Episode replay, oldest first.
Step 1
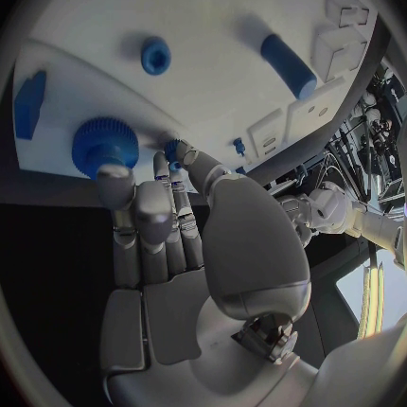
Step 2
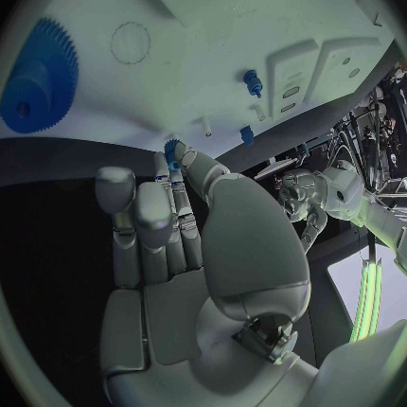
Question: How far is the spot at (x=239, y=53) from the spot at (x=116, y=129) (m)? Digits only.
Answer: 0.119

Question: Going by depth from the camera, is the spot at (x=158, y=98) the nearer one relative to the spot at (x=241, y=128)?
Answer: yes

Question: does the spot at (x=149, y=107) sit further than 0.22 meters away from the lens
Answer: no

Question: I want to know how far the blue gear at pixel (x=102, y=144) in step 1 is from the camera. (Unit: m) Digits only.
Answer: 0.075

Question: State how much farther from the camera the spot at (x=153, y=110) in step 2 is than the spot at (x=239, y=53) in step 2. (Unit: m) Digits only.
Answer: 0.031

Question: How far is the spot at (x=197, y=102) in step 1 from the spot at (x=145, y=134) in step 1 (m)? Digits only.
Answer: 0.053

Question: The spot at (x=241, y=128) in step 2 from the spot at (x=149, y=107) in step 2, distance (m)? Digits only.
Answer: 0.152

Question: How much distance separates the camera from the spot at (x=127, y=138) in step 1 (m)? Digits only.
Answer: 0.085

